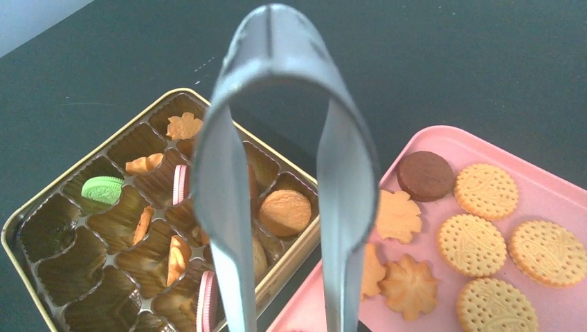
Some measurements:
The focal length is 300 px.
Operator: Am I right that the spot at (54, 106) is closer to the camera than the spot at (430, 220), or not?
Options: No | Yes
Robot: No
Operator: is the camera less than 21 centimetres away from the spot at (412, 142)
Options: No | Yes
Robot: No
Operator: I want to know how far the spot at (54, 106) is from the spot at (412, 142).
Options: 40.3 centimetres | 59.4 centimetres
Robot: 40.3 centimetres
Operator: Judging from the image, how far is the spot at (430, 220) from the spot at (32, 155)?
Options: 67.1 centimetres | 40.4 centimetres | 111.6 centimetres | 185.6 centimetres
Robot: 40.4 centimetres
Operator: In the actual world, the spot at (565, 252) is how far from the spot at (32, 97)?
Options: 115.8 centimetres | 55.6 centimetres
Robot: 55.6 centimetres
Operator: If I'm looking through this camera, how far away is the spot at (401, 197)?
Options: 42.5 centimetres | 24.0 centimetres
Robot: 24.0 centimetres
Operator: Looking at this photo, what's the depth of the spot at (32, 97)?
Options: 150.6 centimetres | 93.9 centimetres | 36.5 centimetres | 58.6 centimetres
Robot: 36.5 centimetres
Operator: What's the z-distance of the spot at (565, 252) from the camera?
Options: 4.5 centimetres | 9.8 centimetres | 21.2 centimetres | 46.0 centimetres
Robot: 21.2 centimetres
